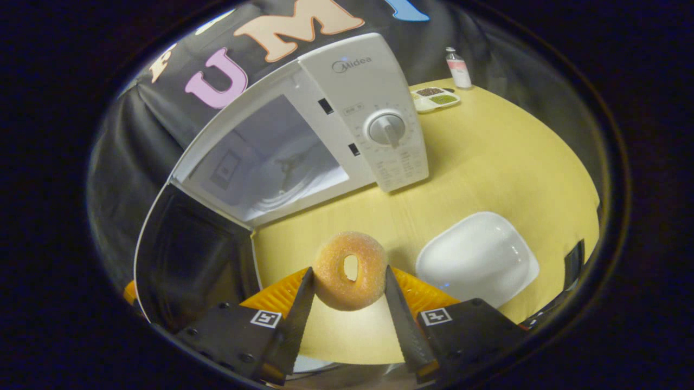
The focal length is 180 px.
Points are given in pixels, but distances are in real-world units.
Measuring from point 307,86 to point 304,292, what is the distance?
0.21 metres

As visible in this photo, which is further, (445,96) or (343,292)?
(445,96)

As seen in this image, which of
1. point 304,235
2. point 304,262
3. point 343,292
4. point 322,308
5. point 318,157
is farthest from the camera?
point 318,157

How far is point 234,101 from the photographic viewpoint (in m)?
0.13

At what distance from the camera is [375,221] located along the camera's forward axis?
0.26m

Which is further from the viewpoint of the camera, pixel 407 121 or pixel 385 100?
pixel 407 121

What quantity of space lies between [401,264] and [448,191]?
0.451 ft

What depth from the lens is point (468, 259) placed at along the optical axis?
16.2 centimetres

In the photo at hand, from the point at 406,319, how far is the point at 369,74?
20.1 centimetres

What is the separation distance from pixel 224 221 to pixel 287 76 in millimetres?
348

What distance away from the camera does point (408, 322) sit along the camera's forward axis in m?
0.06

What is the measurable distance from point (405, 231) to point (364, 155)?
0.13m

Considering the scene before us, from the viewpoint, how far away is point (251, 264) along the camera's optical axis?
32.3cm

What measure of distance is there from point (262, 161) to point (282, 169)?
0.08 meters

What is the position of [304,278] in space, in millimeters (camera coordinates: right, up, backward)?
(-32, -67, -115)

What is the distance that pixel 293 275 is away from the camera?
0.12 metres

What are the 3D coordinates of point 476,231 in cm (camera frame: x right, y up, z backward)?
(16.6, -4.7, -17.3)

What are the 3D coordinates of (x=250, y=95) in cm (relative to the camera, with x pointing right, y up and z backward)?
(-10.7, 13.0, -13.5)

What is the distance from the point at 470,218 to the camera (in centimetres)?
18.5

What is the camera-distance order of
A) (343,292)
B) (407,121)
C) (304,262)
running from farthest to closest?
1. (304,262)
2. (407,121)
3. (343,292)

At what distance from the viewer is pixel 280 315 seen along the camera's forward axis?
6.4 centimetres

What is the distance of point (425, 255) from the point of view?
7.64 inches

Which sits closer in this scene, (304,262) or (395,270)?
(395,270)
